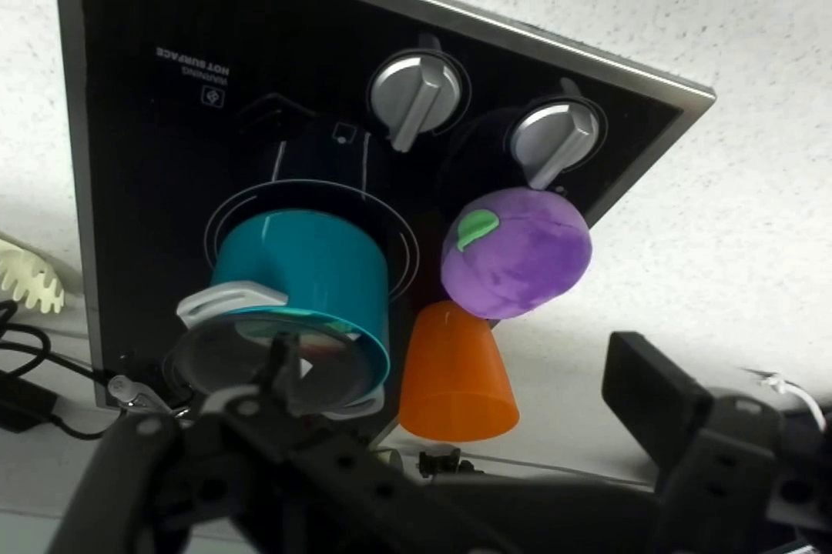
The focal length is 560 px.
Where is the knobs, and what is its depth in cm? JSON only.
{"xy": [415, 93], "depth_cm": 26.0}
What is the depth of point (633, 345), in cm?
14.5
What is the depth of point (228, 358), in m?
0.307
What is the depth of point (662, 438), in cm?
13.2
